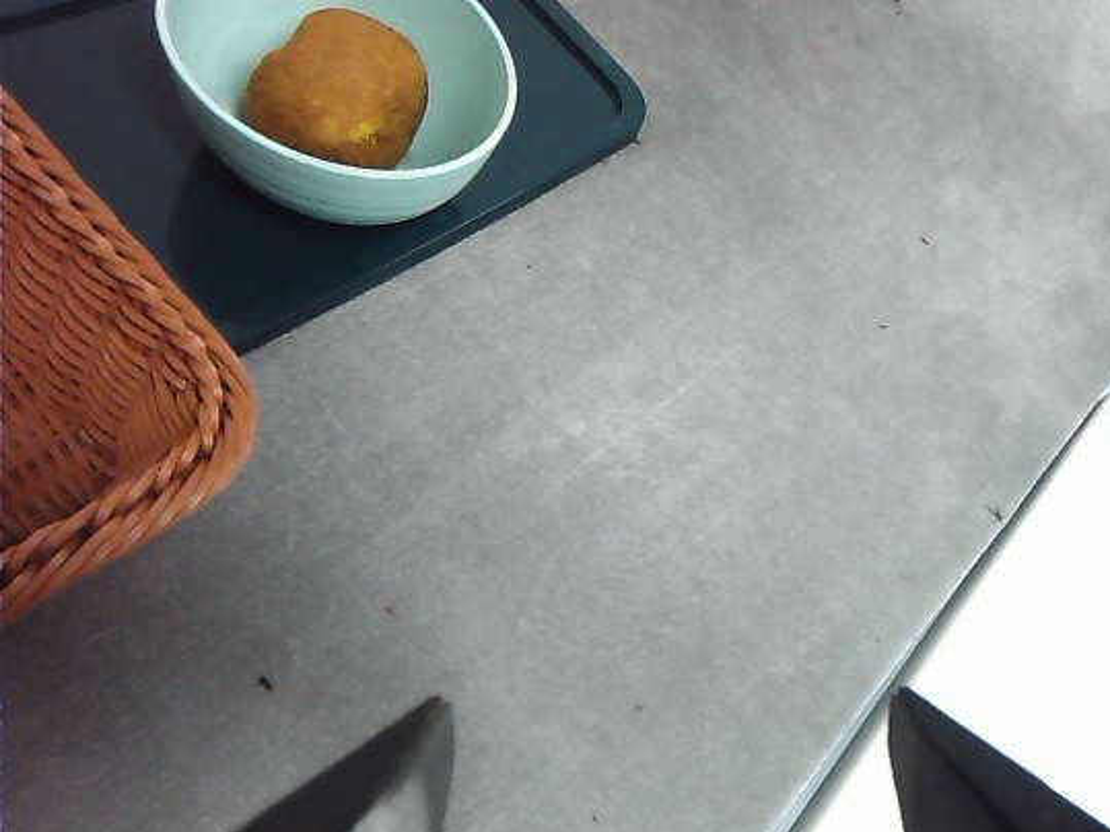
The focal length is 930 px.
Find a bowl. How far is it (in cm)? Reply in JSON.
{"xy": [484, 114], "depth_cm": 36.2}
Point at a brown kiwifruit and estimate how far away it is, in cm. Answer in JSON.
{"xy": [338, 85], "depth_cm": 33.2}
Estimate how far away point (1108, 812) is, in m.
0.387
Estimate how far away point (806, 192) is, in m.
0.484
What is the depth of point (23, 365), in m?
0.290
